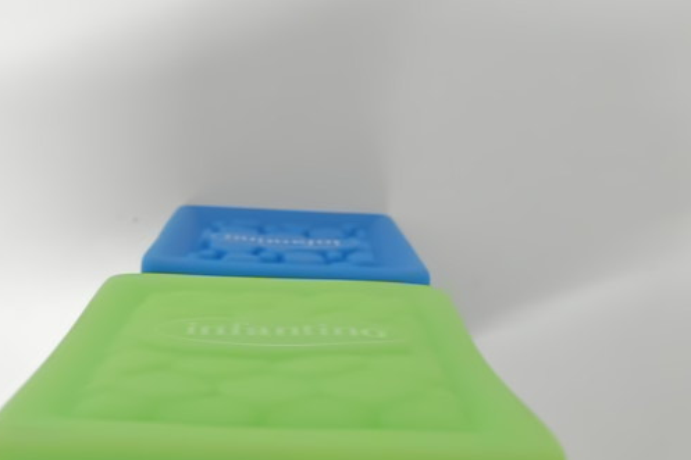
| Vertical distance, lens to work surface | 0.173 m. |
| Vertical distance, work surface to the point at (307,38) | 0.000 m. |
